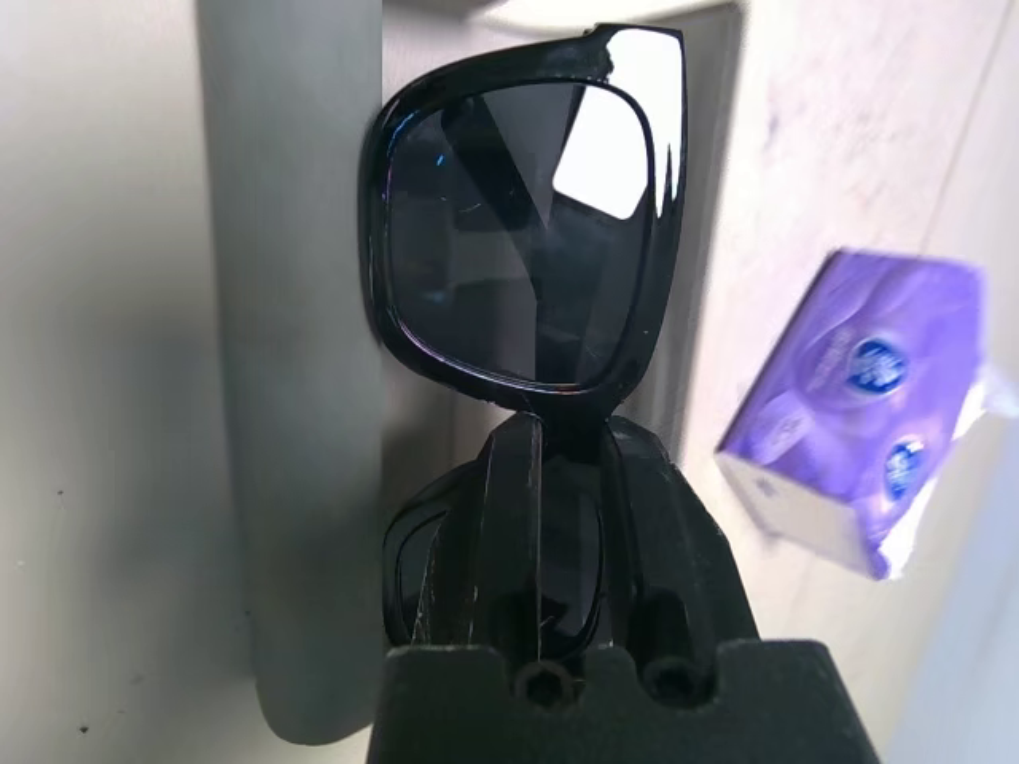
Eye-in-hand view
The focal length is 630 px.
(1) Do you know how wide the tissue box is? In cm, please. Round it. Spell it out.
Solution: Eight centimetres
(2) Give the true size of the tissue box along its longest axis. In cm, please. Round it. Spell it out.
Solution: Fourteen centimetres
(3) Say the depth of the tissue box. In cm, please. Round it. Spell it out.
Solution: Twenty-five centimetres
